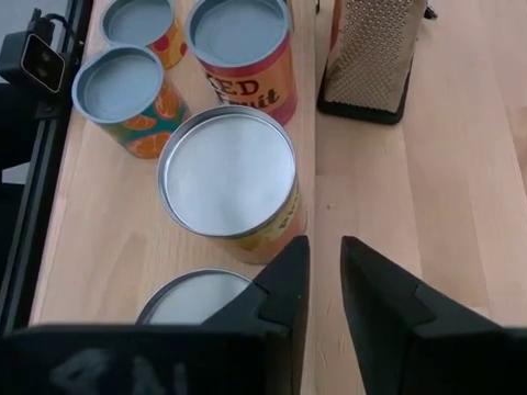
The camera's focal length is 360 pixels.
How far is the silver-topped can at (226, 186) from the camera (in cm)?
18.0
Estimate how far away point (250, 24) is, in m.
0.221
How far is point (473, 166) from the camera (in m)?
0.305
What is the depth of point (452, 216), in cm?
29.3
